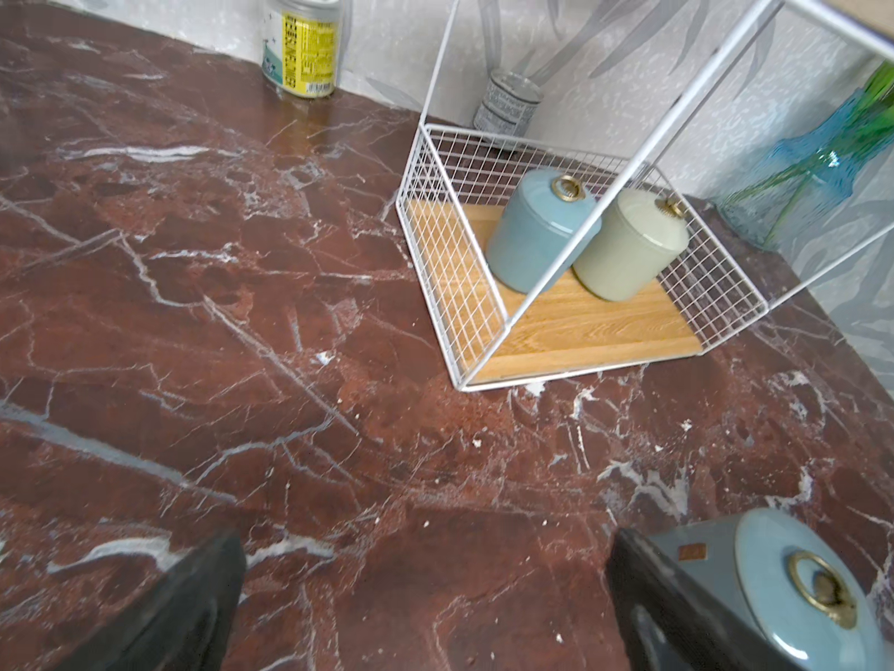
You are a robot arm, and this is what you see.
1. How much farther forward along the tool axis is the beige canister at <642, 239> than the fingertips? Answer in cm. Return JSON.
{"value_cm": 25.8}
2. Could you work out how far sideways the hand must move to line up with the glossy blue-grey canister at <552, 203>? Answer in cm. Return JSON. Positive means left.
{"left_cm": -9.9}
3. How far left or right of the fingertips is the beige canister at <642, 239>? Answer in cm. Return JSON. Count left as positive.
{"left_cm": -18.6}
4. quick one: wrist camera frame, up or down for the fingers to point at the glossy blue-grey canister at <552, 203>
Return JSON.
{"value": "up"}
